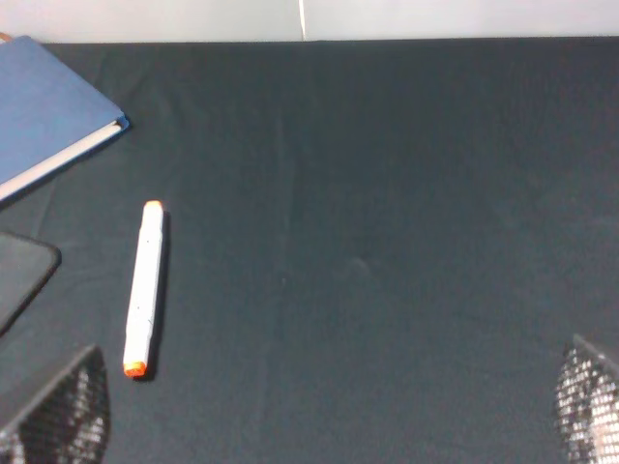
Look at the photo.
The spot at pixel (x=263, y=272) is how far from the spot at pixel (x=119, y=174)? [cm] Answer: ~18.4 cm
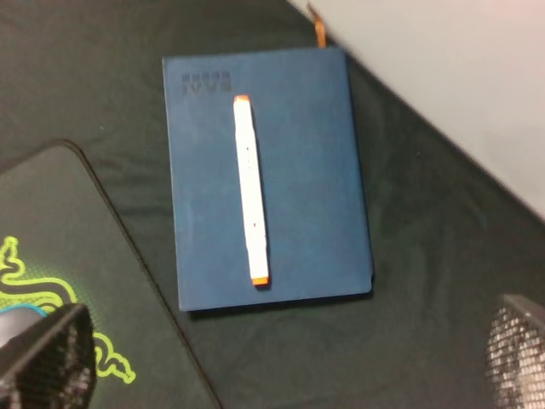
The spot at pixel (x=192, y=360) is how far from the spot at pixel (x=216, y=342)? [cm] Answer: ~2.3 cm
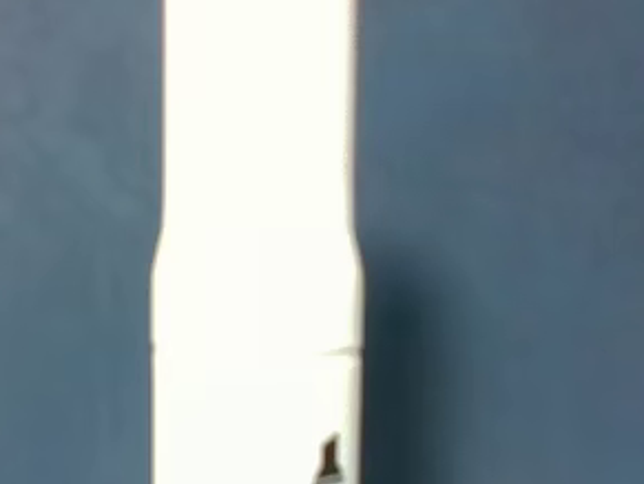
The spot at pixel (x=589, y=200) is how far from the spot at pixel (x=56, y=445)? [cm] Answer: ~7.1 cm
